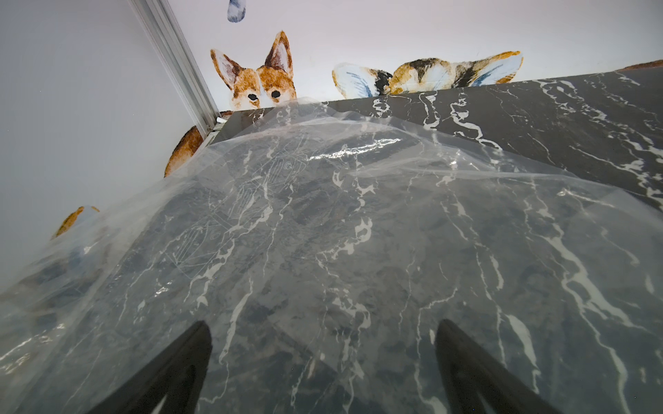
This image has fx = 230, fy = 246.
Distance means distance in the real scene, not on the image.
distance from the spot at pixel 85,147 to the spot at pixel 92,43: 0.125 m.
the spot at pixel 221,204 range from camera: 0.274 m.
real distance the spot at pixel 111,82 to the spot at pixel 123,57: 0.045 m.
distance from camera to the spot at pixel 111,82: 0.311 m.
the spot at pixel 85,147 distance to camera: 0.281 m.
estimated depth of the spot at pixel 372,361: 0.149 m.
